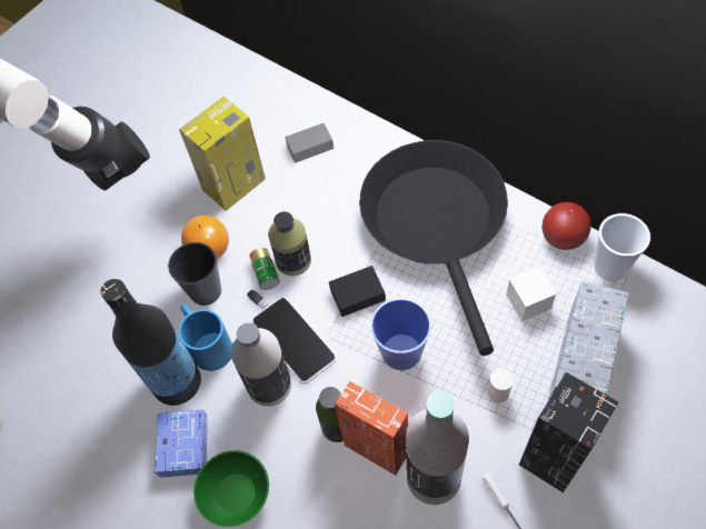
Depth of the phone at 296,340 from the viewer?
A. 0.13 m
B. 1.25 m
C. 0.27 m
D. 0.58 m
B
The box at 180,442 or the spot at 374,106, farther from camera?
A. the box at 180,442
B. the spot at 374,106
B
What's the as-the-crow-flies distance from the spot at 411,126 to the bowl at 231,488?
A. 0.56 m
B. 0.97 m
B
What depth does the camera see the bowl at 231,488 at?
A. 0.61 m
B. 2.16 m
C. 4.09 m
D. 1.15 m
D
